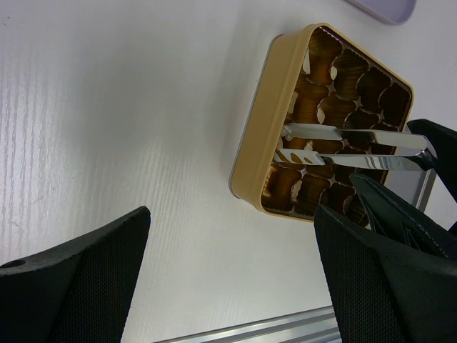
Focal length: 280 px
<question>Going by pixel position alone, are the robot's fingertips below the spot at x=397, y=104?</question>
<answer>yes</answer>
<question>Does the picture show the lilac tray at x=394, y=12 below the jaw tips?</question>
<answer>no</answer>
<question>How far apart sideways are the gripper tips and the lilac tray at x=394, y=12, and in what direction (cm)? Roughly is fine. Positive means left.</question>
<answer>-21</answer>
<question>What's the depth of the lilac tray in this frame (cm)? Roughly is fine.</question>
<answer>36</answer>
